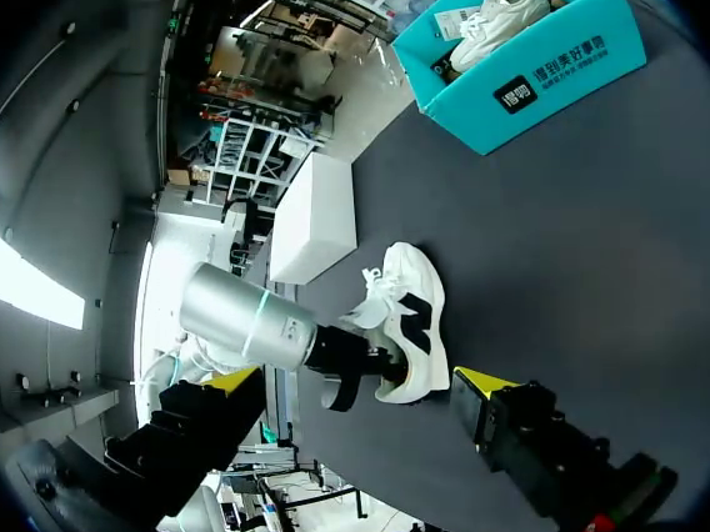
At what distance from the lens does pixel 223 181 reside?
14.179ft

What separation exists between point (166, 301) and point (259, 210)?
2.31 m

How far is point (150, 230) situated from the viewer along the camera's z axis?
12.663 feet

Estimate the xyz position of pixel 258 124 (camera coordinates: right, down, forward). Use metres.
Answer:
(-1.257, -1.851, 2.893)

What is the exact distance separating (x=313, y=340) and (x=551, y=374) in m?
0.33

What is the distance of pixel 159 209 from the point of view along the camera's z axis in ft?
13.16

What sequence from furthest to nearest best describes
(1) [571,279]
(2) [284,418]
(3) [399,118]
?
(2) [284,418], (3) [399,118], (1) [571,279]

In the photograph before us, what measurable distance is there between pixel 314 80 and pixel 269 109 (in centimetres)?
179.8

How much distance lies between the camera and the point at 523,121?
0.987 feet

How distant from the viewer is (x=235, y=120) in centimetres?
274.4

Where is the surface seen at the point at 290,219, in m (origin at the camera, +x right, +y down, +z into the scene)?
(-0.203, -0.149, 0.806)

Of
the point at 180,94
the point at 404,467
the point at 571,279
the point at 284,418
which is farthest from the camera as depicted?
the point at 180,94

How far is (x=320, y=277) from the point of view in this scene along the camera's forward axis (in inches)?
34.99

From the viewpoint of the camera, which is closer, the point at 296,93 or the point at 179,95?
the point at 179,95

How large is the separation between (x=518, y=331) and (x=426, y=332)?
152 millimetres

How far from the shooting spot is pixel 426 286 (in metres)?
0.43

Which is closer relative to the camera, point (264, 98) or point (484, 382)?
point (484, 382)

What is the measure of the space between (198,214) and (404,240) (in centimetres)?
499.3

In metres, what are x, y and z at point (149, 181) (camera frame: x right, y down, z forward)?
(-3.865, -1.631, 3.636)

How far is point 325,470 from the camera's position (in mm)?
1574

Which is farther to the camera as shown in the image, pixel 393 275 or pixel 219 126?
pixel 219 126

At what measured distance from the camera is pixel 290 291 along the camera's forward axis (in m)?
1.15

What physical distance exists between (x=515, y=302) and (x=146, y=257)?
5246 millimetres
